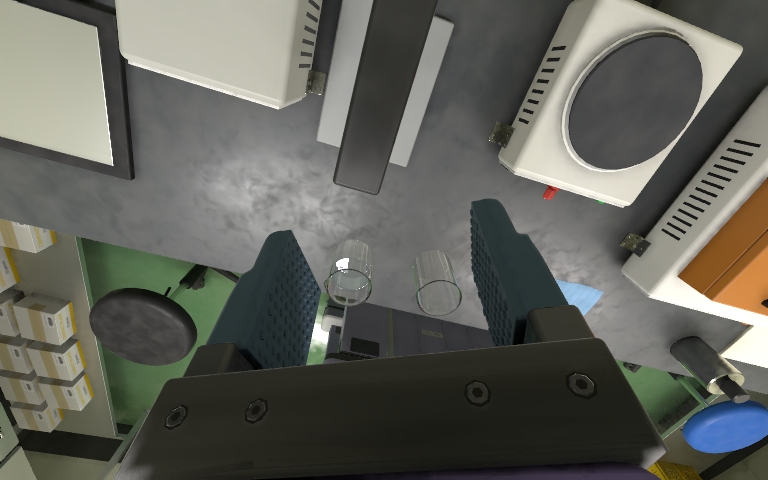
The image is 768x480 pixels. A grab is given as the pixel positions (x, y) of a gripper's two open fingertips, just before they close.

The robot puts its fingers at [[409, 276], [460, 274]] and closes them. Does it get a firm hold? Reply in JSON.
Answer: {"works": true}

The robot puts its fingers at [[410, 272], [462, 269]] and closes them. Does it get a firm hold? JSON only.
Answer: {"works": true}

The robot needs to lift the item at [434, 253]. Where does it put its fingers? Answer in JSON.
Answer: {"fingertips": [[410, 278], [455, 267]]}

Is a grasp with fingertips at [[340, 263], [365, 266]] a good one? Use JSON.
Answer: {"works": false, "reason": "too_narrow"}

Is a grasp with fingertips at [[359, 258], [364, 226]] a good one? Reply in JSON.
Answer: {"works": false, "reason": "finger_hits_object"}

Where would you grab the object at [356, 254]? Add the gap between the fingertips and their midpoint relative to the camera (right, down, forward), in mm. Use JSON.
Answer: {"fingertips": [[324, 260], [379, 265]], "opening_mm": 87, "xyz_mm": [-50, 36, 494]}

